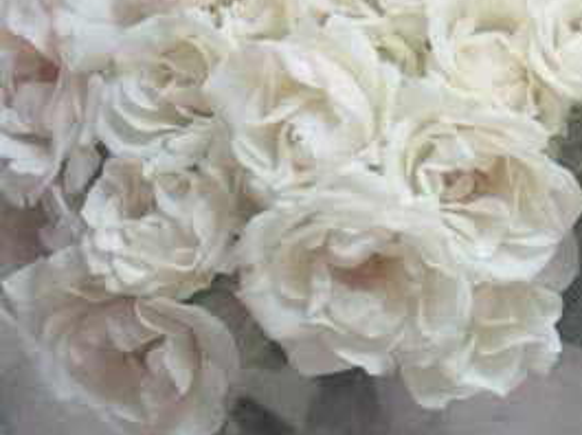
The width of the white rose located at x=354, y=277 is 2.5 inches.
Along the camera's viewing axis, the white rose located at x=354, y=277 is 29.6 inches out.
